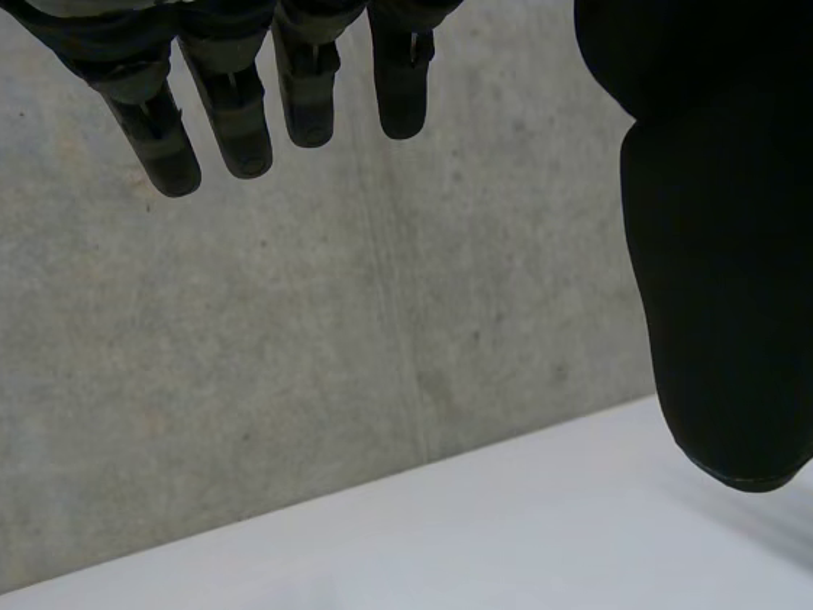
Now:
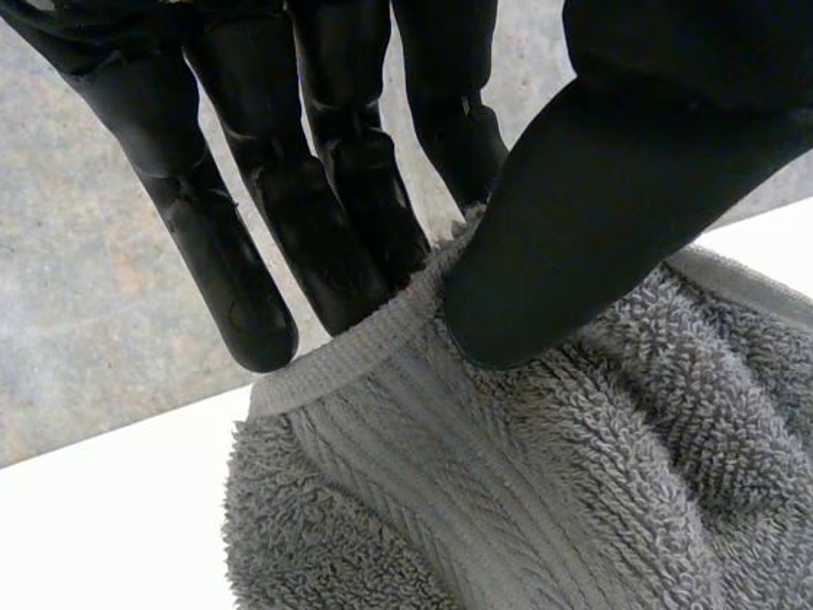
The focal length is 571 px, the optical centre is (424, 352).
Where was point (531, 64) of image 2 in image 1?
[515, 243]
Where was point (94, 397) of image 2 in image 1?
[97, 529]
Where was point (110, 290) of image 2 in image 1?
[124, 433]
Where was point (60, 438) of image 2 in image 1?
[61, 566]
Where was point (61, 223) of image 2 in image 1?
[87, 375]
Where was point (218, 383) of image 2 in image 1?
[212, 518]
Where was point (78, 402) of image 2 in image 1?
[82, 532]
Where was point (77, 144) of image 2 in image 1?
[110, 308]
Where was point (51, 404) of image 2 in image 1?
[57, 535]
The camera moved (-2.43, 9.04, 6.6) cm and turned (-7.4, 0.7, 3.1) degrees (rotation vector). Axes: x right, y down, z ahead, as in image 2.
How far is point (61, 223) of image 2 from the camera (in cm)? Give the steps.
Same point in image 1: (87, 375)
Lens distortion: small
With the camera's turn undone = (87, 375) rotated by (7.4, -0.7, -3.1) degrees = (77, 320)
Disparity in y = 320 - 223 = 97 px
Pixels from centre = 320 - 352 = -32 px
Depth = (focal length * move down - pixels from centre * move ahead) / disparity = (571 * 9.04 - (-32) * 6.6) / 97 = (5161.84 - (-211.2)) / 97 = 5373.04 / 97 = 55.4 cm
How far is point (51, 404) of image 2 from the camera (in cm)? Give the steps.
Same point in image 1: (57, 535)
Lens distortion: small
With the camera's turn undone = (57, 535) rotated by (7.4, -0.7, -3.1) degrees = (68, 477)
Disparity in y = 477 - 404 = 73 px
Pixels from centre = 477 - 352 = 125 px
Depth = (focal length * move down - pixels from centre * move ahead) / disparity = (571 * 9.04 - 125 * 6.6) / 73 = (5161.84 - 825) / 73 = 4336.84 / 73 = 59.4 cm
